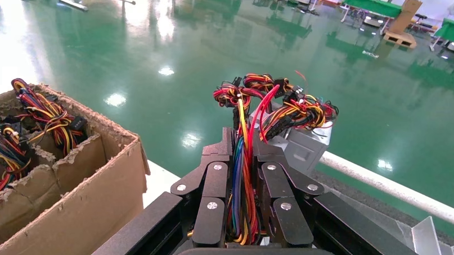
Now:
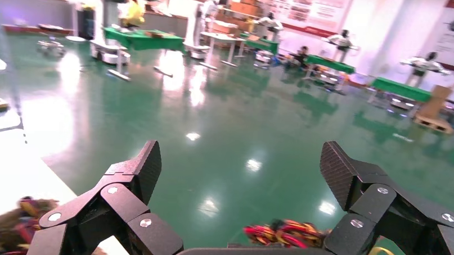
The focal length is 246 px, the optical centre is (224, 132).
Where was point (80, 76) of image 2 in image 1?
[24, 6]
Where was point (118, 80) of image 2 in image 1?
[73, 10]
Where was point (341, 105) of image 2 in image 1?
[314, 27]
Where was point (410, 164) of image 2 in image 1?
[374, 79]
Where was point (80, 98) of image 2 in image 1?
[32, 32]
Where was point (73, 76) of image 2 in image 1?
[17, 6]
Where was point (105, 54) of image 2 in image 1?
out of view
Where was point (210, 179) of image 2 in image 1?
[187, 103]
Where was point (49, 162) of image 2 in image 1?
hidden
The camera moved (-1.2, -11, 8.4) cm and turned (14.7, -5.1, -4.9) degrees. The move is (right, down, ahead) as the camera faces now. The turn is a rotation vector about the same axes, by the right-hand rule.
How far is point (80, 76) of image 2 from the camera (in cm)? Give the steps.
Match in image 1: (24, 6)
Lens distortion: small
Without the rotation = (24, 6) rotated by (-14.7, 5.1, 4.9) degrees = (81, 70)
Disparity in y = 70 - 76 = -6 px, too small to triangulate
Depth ≈ 337.2 cm
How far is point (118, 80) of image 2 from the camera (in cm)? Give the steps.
Match in image 1: (73, 10)
Lens distortion: small
Without the rotation = (73, 10) rotated by (-14.7, 5.1, 4.9) degrees = (120, 75)
Disparity in y = 75 - 80 = -5 px, too small to triangulate
Depth ≈ 350.0 cm
